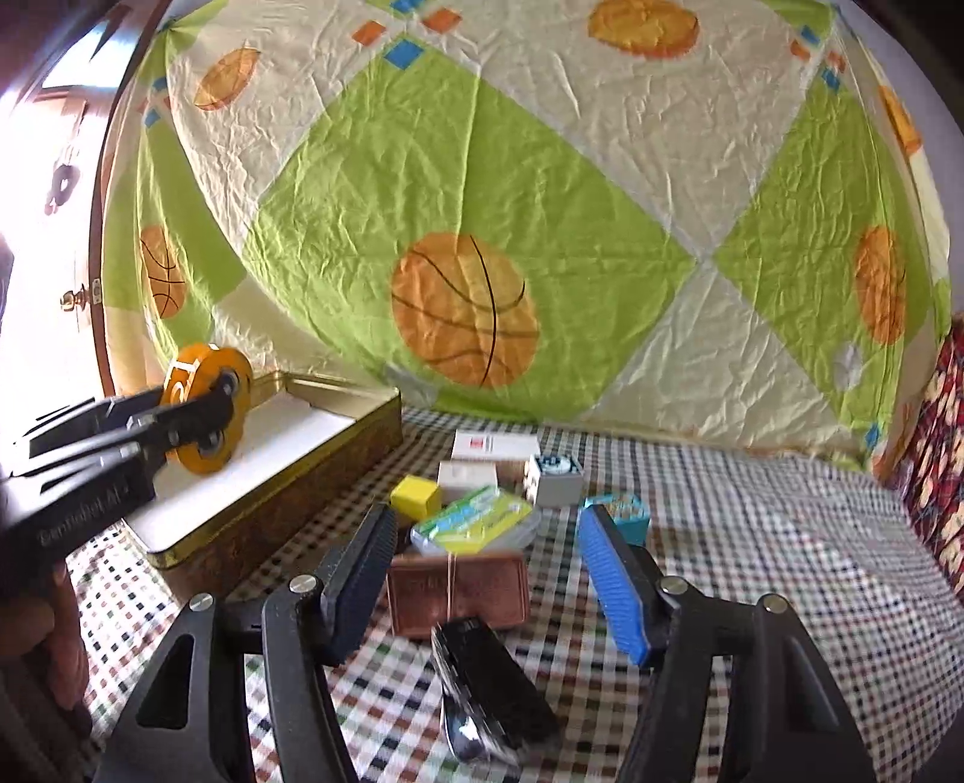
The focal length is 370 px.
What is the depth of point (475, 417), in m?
0.433
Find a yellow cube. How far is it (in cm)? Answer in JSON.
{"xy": [416, 499], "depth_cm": 24.3}
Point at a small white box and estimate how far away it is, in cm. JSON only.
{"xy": [553, 477], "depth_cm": 27.7}
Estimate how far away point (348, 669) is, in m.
0.144
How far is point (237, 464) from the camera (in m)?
0.294
